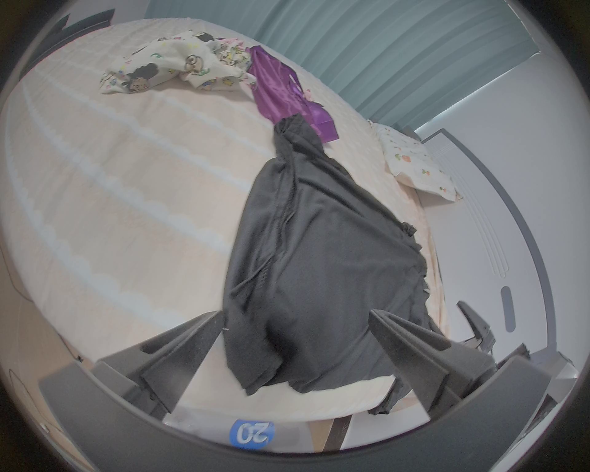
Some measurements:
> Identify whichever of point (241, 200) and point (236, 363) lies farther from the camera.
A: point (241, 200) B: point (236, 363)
A
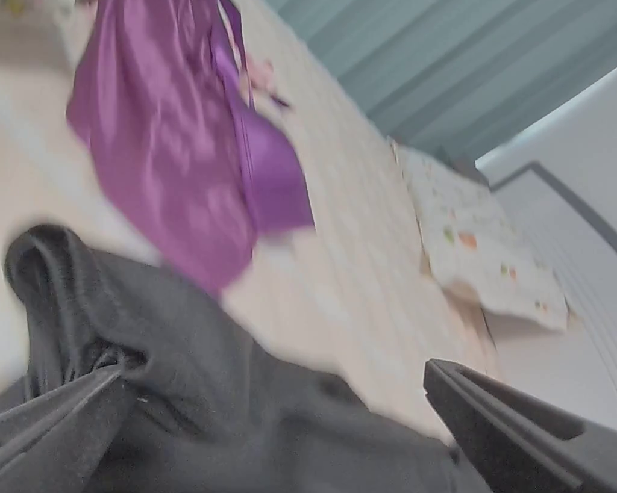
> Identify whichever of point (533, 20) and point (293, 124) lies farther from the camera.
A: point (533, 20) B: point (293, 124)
A
